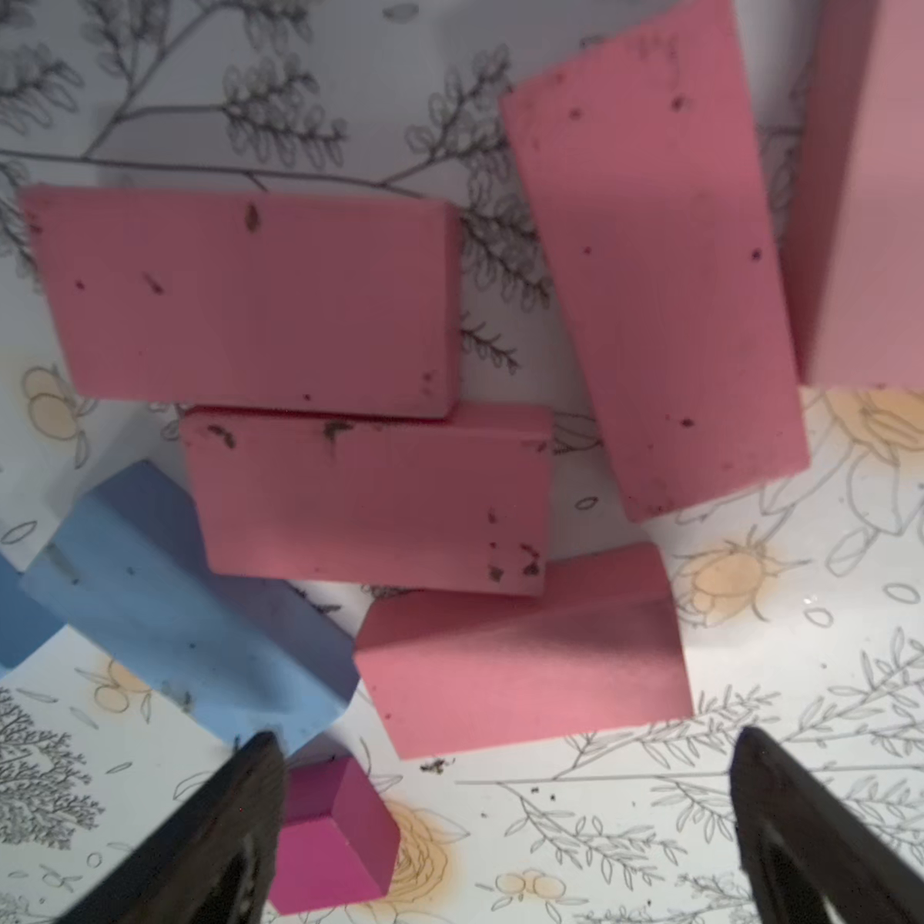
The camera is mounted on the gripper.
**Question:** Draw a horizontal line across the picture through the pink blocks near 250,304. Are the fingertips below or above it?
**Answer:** below

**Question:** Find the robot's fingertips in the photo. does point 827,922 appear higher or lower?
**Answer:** lower

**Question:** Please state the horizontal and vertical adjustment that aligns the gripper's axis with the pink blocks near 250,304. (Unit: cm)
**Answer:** left by 4 centimetres and up by 7 centimetres

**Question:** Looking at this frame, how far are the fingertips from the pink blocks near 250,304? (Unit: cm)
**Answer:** ~8 centimetres

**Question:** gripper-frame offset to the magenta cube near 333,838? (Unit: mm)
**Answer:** left by 38 millimetres, down by 36 millimetres and forward by 6 millimetres

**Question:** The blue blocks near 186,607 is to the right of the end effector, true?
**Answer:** no

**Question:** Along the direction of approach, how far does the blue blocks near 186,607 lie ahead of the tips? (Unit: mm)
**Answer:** ~12 millimetres

